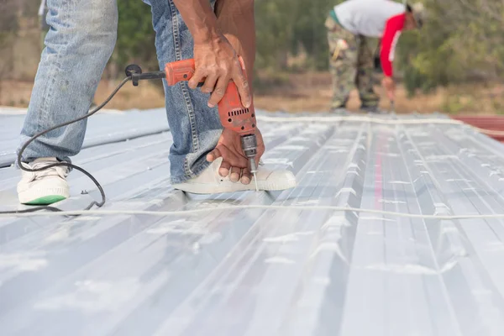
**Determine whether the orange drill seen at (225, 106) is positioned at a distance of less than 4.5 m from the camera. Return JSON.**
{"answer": true}

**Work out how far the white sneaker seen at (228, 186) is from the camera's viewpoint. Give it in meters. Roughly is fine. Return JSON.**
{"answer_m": 2.4}

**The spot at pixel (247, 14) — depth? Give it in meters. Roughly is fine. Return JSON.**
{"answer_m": 2.4}

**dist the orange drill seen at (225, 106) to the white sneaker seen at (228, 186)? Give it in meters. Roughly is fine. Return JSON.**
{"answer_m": 0.2}

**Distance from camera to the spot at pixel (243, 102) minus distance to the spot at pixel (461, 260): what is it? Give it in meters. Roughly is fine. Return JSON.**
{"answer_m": 0.4}

